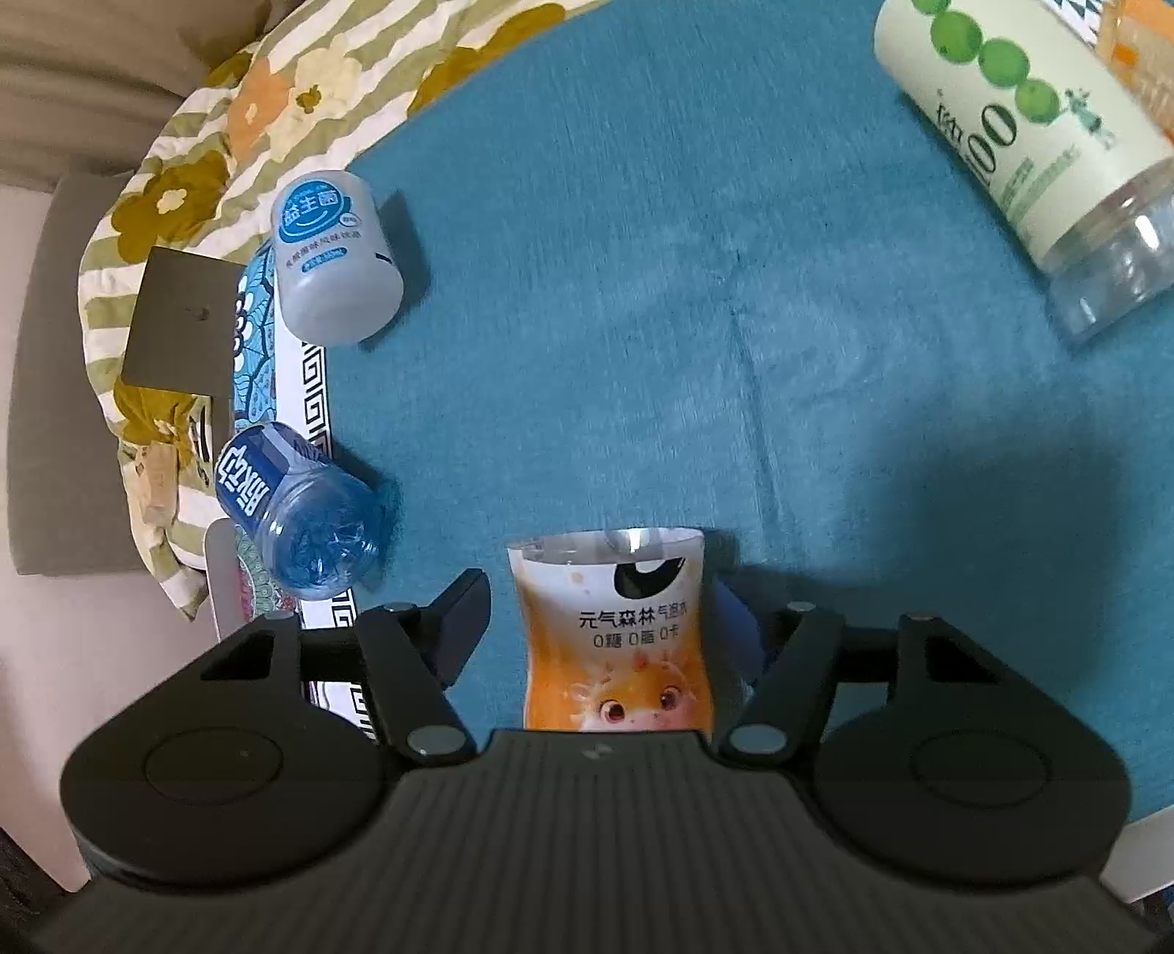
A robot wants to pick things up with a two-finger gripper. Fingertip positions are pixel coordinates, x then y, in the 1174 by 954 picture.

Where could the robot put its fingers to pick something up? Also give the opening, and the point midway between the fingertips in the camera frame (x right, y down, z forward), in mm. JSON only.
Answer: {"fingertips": [[305, 354], [389, 229]], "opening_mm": 81, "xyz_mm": [-119, -74, 234]}

